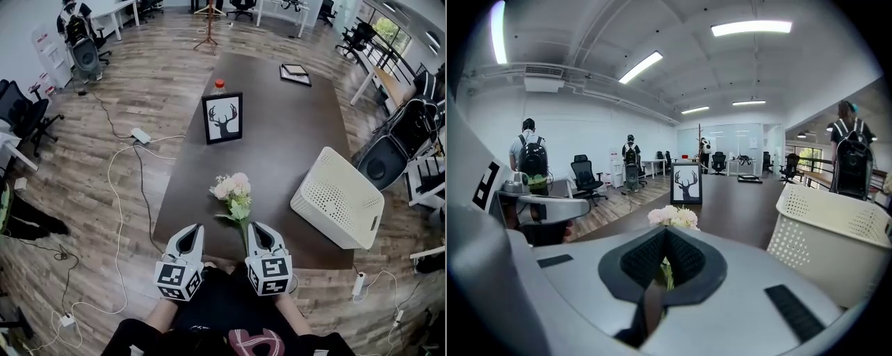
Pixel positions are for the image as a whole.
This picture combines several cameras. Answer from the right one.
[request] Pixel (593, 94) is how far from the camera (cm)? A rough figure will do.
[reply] Approximately 219 cm.
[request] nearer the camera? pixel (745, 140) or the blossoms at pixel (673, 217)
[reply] The blossoms at pixel (673, 217).
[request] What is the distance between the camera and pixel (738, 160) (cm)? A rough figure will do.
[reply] Approximately 325 cm.
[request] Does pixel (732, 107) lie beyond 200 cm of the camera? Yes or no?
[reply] Yes.
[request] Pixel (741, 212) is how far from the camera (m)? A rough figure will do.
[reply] Approximately 0.37 m.
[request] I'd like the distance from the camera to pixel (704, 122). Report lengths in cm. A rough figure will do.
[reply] Approximately 478 cm.
